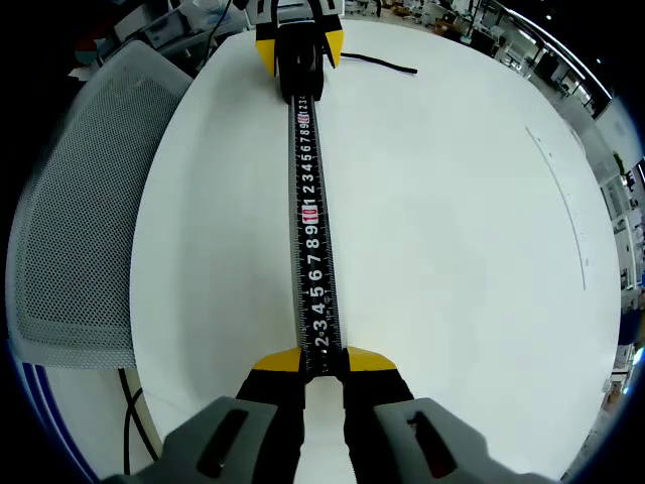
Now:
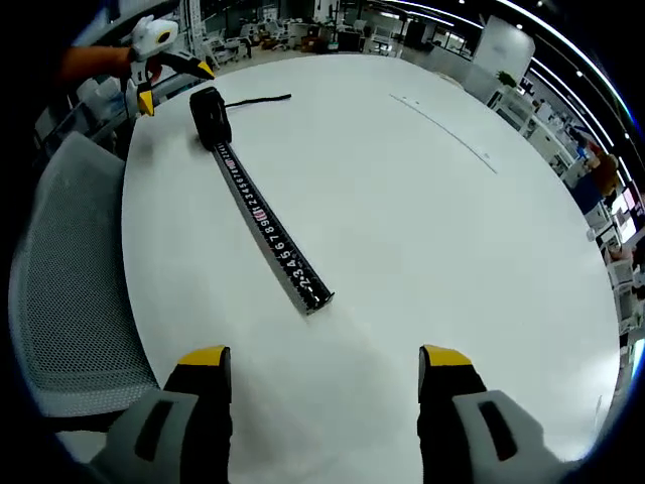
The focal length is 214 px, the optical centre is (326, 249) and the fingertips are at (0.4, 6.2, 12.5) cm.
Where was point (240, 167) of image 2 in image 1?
[314, 133]
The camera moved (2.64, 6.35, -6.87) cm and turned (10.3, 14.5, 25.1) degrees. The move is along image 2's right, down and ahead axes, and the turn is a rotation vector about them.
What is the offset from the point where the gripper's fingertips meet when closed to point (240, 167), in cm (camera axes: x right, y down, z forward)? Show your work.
Same point in image 1: (314, 133)
Lens distortion: too large to triangulate
Depth ≈ 22.8 cm
Right of the camera ≈ -10.3 cm
Down from the camera ≈ -9.8 cm
From the fingertips = (right, down, depth) - fingertips = (-10.3, -9.8, 22.8) - (0.4, 6.2, 12.5) = (-10.7, -16.0, 10.3) cm
Between the fingers? no
